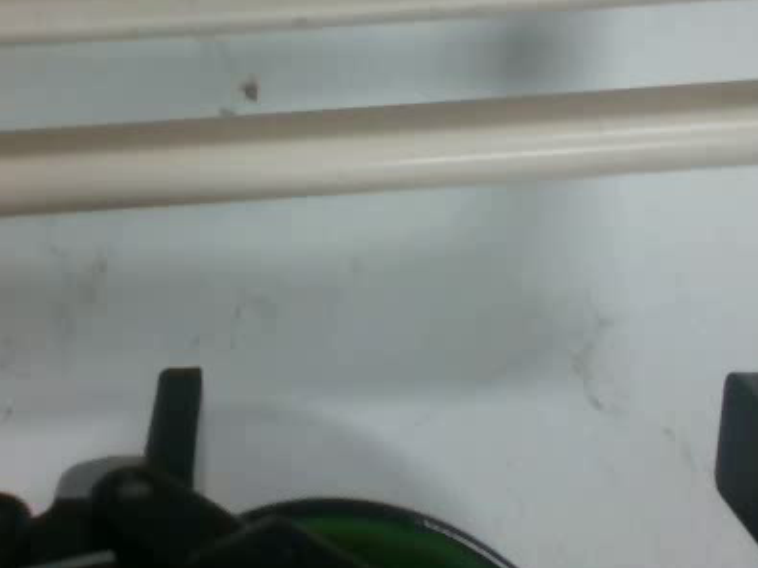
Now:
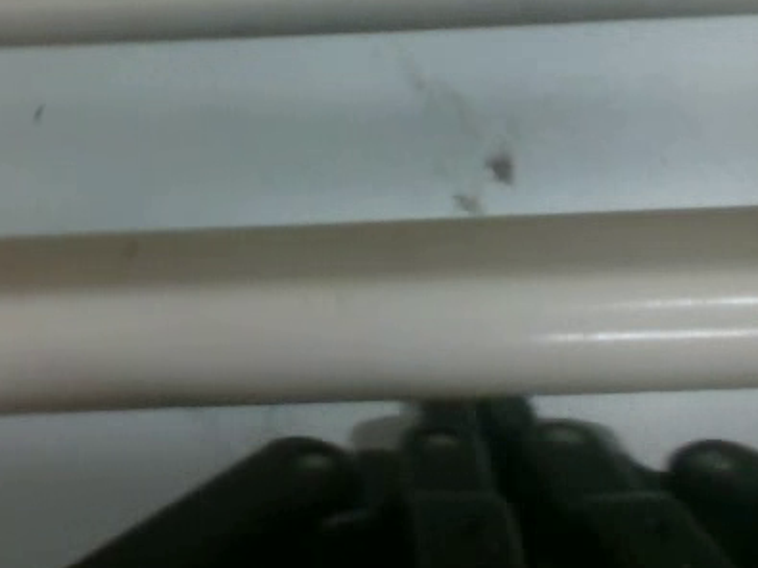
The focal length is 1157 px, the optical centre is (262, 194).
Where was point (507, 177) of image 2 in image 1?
[254, 98]
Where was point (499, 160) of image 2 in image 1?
[249, 85]
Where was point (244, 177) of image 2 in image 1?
[84, 100]
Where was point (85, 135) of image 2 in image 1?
out of view
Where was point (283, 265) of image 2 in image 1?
[56, 145]
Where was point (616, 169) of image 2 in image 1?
[323, 89]
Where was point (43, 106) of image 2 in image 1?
out of view
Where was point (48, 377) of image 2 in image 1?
out of view
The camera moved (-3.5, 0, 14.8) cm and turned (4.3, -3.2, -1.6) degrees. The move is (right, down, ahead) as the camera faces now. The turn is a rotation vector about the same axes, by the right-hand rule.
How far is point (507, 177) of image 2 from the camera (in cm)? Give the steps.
Match in image 1: (254, 98)
Lens distortion: small
Corrected for the turn = (254, 98) rotated by (-4.3, 3.2, 1.6) degrees = (320, 186)
Shift in x = 320 - 507 = -187 px
Pixels from centre = 320 - 262 = 58 px
Depth = (focal length * move right - pixels from centre * move ahead) / shift = (1157 * (-3.5) - 58 * 14.8) / (-187) = (-4049.5 - 858.4) / (-187) = -4907.9 / (-187) = 26.2 cm
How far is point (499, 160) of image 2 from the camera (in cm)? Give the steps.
Match in image 1: (249, 85)
Lens distortion: small
Corrected for the turn = (249, 85) rotated by (-4.3, 3.2, 1.6) degrees = (315, 173)
Shift in x = 315 - 499 = -184 px
Pixels from centre = 315 - 262 = 53 px
Depth = (focal length * move right - pixels from centre * move ahead) / shift = (1157 * (-3.5) - 53 * 14.8) / (-184) = (-4049.5 - 784.4) / (-184) = -4833.9 / (-184) = 26.3 cm
